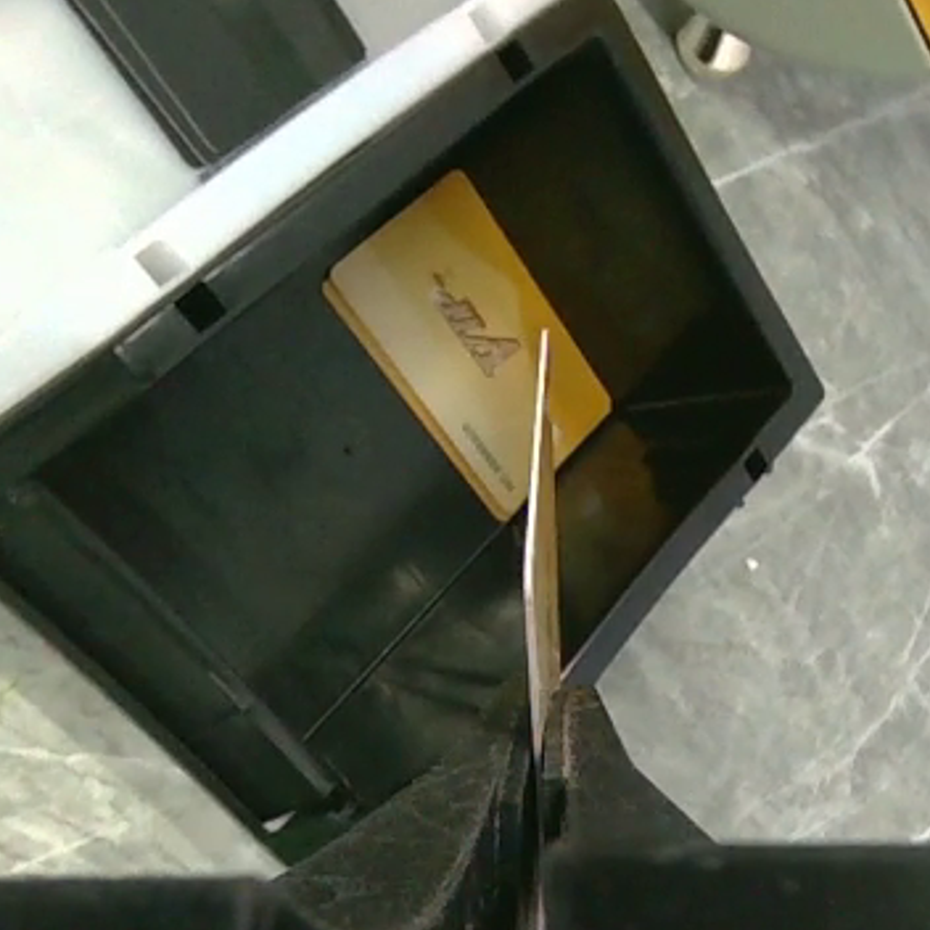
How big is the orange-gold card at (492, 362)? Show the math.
Real size ≈ 8.5 cm
Edge pixels: (386, 225), (565, 457)
Apparent size = √((565 - 386)² + (457 - 225)²) = 293 px
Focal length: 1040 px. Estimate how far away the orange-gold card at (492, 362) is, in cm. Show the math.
Depth = focal length · real size / apparent size = 1040 · 8.5 / 293 = 30.2 cm
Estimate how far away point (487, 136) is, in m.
0.279
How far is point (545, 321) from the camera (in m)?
0.317
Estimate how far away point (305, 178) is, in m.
0.195
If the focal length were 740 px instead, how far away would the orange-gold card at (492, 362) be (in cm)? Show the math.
Depth = focal length · real size / apparent size = 740 · 8.5 / 293 = 21.5 cm
